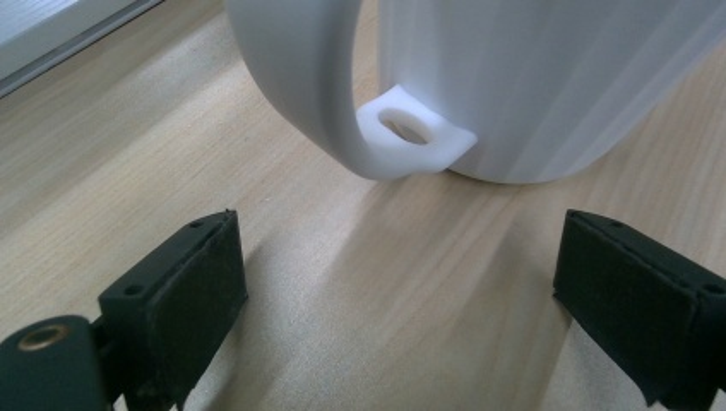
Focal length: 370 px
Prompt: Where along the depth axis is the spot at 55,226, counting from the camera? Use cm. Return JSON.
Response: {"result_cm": 10.9}

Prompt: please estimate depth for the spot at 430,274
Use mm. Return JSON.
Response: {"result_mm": 105}

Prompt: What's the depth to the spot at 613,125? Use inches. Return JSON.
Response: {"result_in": 3.7}

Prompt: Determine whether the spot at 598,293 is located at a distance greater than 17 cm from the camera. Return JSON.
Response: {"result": false}

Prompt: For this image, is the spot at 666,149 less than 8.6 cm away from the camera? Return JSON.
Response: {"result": false}

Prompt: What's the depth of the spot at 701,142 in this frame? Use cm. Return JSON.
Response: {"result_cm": 12.8}

